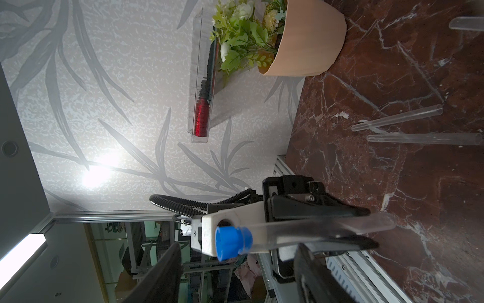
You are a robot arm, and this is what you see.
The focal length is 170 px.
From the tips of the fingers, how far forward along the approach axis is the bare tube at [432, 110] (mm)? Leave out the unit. 205
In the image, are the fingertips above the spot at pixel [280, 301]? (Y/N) Y
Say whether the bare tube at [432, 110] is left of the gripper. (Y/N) N
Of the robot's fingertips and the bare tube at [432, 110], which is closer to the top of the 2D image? the bare tube at [432, 110]
